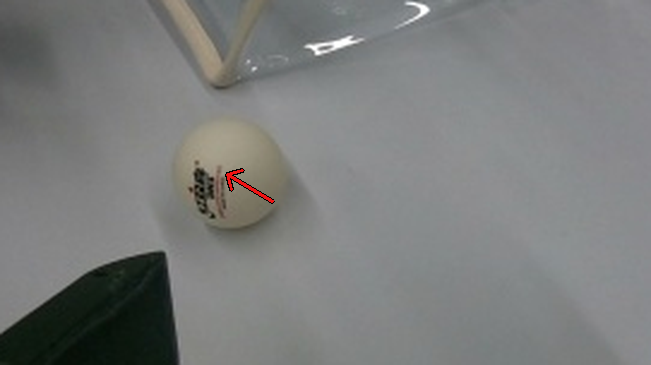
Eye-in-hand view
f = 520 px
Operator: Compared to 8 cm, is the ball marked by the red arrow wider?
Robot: No
